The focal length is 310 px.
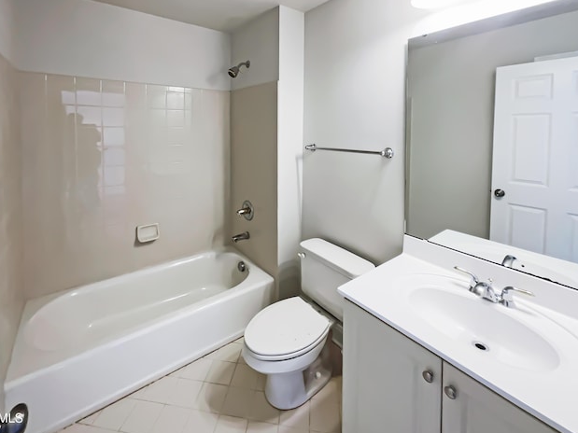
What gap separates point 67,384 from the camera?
1512mm

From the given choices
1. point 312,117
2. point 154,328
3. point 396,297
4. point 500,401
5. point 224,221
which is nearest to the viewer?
point 500,401

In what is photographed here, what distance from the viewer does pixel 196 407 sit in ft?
5.44

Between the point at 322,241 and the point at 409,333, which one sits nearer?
the point at 409,333

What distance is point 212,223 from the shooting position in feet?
8.99

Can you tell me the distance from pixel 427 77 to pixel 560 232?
0.85 m

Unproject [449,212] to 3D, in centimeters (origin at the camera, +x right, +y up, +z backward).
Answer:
(74, 2, -143)

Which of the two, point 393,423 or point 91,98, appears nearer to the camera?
point 393,423

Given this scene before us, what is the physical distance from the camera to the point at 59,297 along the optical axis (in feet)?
6.60

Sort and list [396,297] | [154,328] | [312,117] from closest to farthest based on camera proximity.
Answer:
[396,297] < [154,328] < [312,117]

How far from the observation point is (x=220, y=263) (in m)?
2.70

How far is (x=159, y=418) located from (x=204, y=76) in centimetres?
235

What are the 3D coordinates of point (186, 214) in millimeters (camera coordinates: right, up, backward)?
(-861, 20, -2588)

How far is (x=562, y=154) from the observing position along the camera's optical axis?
1.08 metres

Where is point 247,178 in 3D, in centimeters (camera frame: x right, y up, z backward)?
(-34, 31, -253)

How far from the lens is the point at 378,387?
113 cm

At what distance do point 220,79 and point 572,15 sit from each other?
2.21m

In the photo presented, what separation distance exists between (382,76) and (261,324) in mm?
1475

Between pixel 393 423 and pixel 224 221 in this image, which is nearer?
pixel 393 423

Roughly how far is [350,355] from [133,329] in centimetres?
123

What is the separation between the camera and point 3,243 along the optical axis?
147cm

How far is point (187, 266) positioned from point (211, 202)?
577 millimetres

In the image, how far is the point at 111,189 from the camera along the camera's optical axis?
86.9 inches
